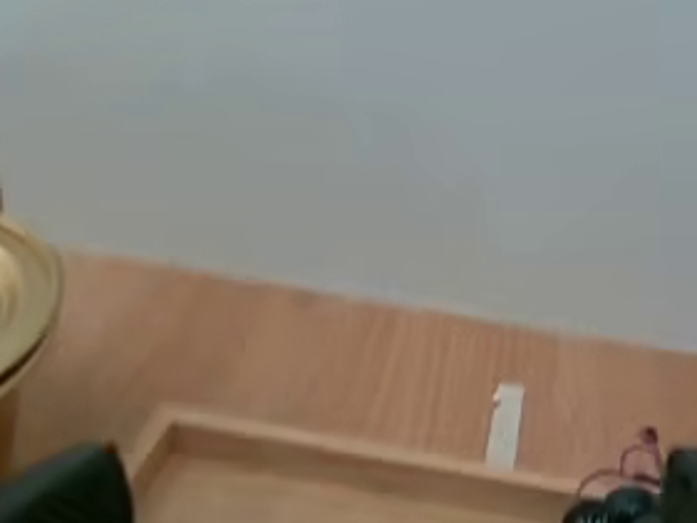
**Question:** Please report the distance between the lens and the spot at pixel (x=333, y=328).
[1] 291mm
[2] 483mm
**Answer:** 2

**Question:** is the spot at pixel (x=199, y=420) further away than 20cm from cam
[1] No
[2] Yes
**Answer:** 2

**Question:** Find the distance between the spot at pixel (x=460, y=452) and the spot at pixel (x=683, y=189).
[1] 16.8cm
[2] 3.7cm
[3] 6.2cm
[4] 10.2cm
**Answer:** 1

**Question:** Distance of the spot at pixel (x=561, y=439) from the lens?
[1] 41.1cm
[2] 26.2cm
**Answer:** 1

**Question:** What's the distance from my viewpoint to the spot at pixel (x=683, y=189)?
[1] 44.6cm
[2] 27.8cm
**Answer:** 1

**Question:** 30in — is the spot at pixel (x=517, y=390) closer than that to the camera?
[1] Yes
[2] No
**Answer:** 1

